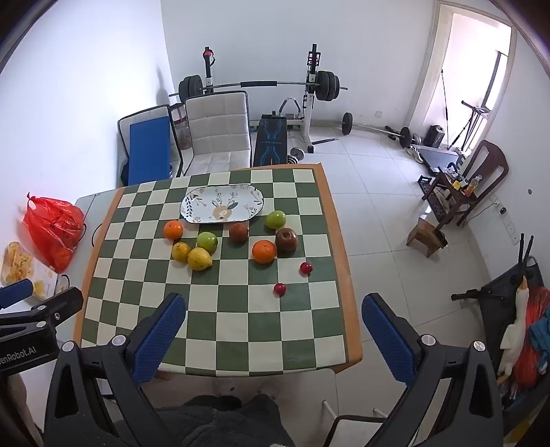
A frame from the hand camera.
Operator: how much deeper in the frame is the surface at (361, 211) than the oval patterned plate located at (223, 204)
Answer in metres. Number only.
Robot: 0.92
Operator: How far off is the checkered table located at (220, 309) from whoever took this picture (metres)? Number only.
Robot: 0.50
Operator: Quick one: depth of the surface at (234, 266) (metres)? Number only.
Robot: 0.57
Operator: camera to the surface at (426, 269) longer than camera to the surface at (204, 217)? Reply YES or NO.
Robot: YES.
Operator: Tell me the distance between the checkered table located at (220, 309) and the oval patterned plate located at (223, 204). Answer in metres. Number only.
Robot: 0.34
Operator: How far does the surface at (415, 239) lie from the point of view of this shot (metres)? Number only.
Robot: 1.46
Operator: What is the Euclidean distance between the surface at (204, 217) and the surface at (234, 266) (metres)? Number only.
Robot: 0.20
